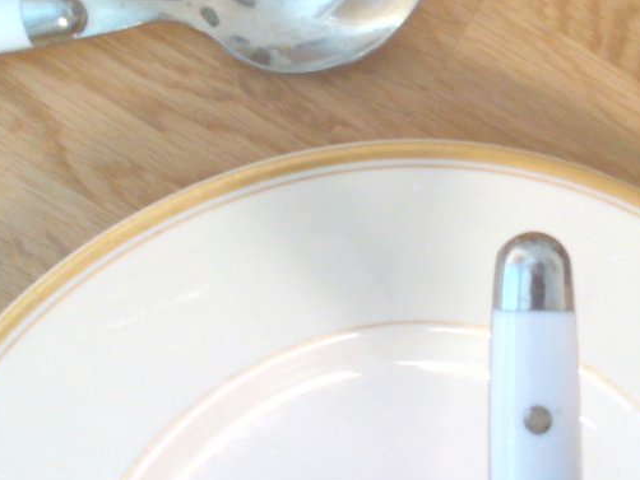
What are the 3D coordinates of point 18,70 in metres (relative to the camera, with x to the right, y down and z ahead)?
(-0.074, -0.042, 0.194)

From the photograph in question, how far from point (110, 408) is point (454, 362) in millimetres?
82

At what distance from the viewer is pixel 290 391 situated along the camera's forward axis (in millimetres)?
189

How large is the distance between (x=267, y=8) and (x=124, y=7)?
1.33 inches

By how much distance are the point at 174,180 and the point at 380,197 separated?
2.18 inches

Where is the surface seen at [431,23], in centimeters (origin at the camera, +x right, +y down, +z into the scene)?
(2.9, -5.7, 20.2)

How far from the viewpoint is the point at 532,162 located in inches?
7.07

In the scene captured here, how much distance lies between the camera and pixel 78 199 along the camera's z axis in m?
0.197

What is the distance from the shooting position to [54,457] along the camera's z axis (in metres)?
0.175

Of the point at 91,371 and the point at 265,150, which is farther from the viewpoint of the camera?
the point at 265,150

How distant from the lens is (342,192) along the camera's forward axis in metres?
0.177

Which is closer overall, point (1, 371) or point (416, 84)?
point (1, 371)

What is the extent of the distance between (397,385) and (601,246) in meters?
0.060

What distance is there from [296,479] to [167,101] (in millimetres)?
99

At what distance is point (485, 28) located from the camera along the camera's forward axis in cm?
20.3

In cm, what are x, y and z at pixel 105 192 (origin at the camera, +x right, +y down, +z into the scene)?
(-5.4, -1.2, 19.7)

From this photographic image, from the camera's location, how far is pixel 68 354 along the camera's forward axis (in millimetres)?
174

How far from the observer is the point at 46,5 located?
0.182 m

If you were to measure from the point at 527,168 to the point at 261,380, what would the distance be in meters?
0.080

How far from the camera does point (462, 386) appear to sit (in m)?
0.191

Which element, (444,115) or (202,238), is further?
(444,115)
